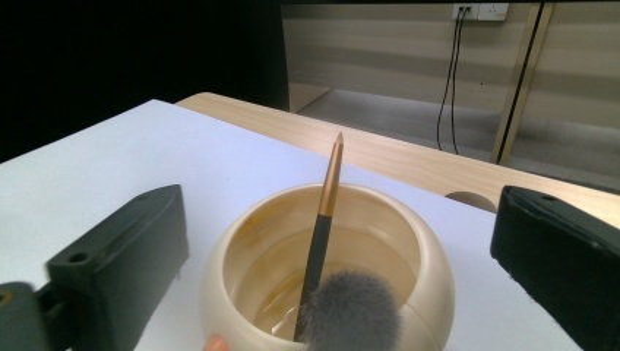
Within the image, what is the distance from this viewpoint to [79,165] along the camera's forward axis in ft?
1.333

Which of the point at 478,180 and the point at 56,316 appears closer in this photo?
the point at 56,316

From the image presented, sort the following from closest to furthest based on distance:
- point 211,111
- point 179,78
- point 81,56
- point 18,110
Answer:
point 211,111 < point 18,110 < point 81,56 < point 179,78

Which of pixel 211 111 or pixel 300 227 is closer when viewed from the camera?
pixel 300 227

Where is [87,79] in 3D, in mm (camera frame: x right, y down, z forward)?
(-541, -230, 766)

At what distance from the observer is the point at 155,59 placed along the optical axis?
2.913 ft

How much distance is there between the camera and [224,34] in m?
1.059

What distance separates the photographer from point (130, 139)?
452 millimetres

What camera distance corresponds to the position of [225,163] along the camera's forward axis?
1.223 ft

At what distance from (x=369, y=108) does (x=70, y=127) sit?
1442mm

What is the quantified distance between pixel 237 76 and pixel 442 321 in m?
1.162

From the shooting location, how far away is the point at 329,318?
2.96 inches

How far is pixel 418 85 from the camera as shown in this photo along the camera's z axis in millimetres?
1341

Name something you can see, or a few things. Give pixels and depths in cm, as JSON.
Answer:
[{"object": "grey bristle tuft", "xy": [348, 310], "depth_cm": 7.5}]

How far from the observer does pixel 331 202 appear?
0.144 meters

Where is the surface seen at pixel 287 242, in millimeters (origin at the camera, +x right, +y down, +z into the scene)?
(-12, 37, 172)

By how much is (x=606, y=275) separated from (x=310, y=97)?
207.8cm

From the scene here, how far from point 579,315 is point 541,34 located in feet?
4.222
